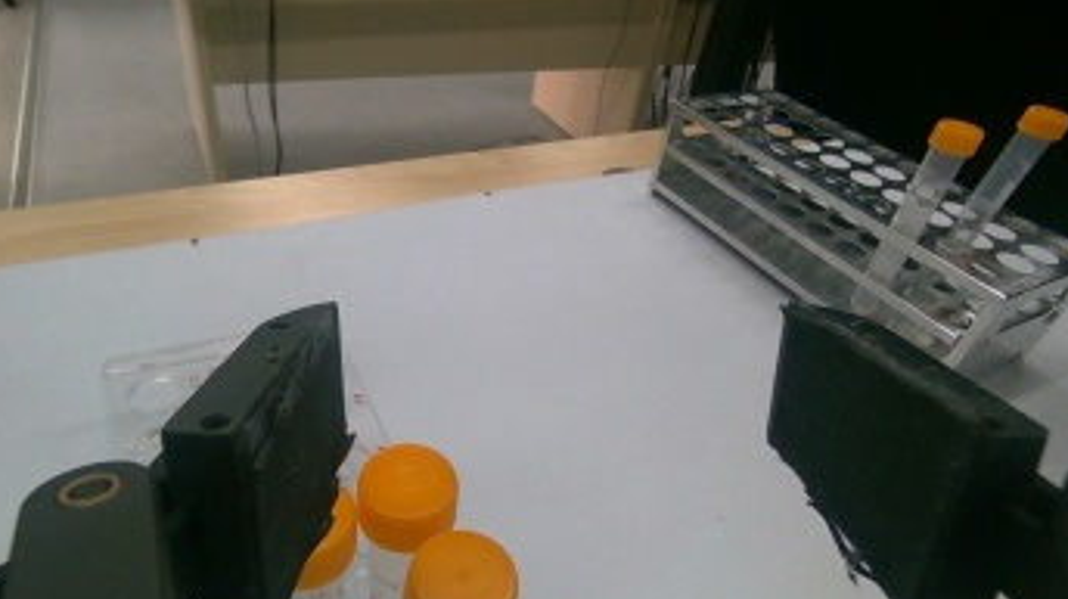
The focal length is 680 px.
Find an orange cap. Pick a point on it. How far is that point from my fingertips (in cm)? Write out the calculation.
Where the fingertips would meet: pixel (549, 350), depth ≈ 11.2 cm
Orange cap: pixel (461, 591), depth ≈ 12.2 cm
Forward = object depth - fingertip depth = 12.2 - 11.2 = 1.0 cm
Right of the fingertips ≈ -1.5 cm
Down from the fingertips ≈ 4.4 cm
Straight-line distance = √(forward² + right² + down²) = √(1.0² + (-1.5)² + 4.4²) = 4.8 cm
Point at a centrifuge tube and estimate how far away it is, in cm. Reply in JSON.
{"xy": [405, 479], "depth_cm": 13.8}
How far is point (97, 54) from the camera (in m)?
2.364
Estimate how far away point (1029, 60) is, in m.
0.940
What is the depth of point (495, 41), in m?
1.588
